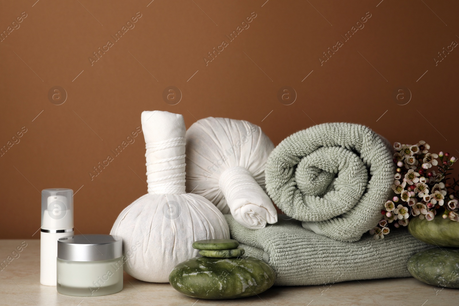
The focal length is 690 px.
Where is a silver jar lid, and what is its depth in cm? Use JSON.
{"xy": [89, 247], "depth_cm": 63.8}
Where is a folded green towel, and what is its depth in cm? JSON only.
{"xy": [326, 253], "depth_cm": 67.2}
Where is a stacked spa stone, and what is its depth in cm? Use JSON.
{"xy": [221, 272], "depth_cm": 61.7}
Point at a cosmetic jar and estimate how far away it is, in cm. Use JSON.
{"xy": [89, 265], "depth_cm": 63.8}
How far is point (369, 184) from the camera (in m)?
0.659
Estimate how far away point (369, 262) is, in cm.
68.7
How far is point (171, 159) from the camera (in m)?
0.715
